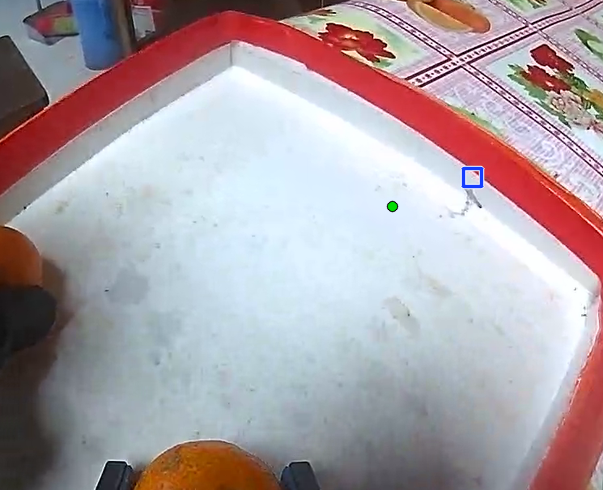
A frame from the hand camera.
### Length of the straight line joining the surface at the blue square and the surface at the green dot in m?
0.036 m.

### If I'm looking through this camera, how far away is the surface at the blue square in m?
0.189 m.

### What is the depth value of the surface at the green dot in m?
0.186 m.

